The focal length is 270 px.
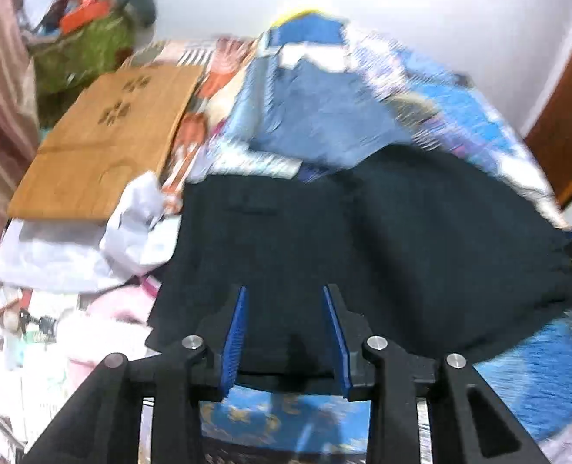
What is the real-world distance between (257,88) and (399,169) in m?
0.39

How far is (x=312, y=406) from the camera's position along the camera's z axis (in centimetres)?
15.4

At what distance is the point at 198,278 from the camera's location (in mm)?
200

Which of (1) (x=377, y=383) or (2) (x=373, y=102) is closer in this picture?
(1) (x=377, y=383)

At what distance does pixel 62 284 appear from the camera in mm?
336

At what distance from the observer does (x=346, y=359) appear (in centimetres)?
7.2

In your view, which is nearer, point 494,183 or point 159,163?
point 494,183

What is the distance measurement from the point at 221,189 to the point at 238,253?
0.07 meters

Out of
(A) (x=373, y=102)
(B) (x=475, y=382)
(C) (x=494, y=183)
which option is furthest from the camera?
(A) (x=373, y=102)

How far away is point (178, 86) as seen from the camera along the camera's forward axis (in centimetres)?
52.1

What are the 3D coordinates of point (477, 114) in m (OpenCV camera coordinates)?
(0.500, -0.304, 0.514)

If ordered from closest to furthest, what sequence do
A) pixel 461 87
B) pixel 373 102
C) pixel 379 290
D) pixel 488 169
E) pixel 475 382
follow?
pixel 475 382, pixel 379 290, pixel 488 169, pixel 373 102, pixel 461 87

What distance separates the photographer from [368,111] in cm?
43.7

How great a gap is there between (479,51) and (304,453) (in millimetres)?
2157

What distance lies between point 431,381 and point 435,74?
2.784 feet

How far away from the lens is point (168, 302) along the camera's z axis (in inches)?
7.21

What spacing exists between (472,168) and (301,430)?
0.32 m

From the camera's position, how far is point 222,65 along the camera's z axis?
73.4 cm

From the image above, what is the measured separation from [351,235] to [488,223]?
14.6 centimetres

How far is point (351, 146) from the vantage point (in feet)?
1.25

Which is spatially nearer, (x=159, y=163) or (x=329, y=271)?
(x=329, y=271)

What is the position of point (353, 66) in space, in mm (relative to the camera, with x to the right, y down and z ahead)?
(169, -412, 560)

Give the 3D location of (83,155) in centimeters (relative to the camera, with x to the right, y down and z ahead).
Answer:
(-37.4, -13.8, 37.3)
